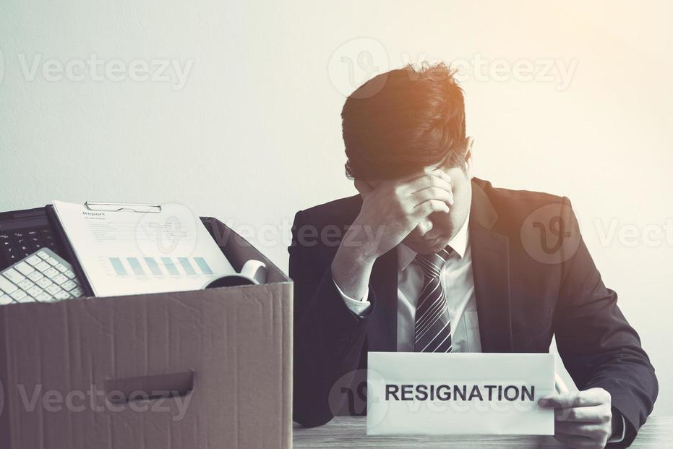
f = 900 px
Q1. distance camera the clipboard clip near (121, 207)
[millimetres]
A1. 1137 mm.

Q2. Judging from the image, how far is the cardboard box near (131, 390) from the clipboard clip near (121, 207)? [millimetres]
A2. 269 mm.

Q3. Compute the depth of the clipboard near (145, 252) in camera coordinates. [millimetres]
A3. 1061 mm.

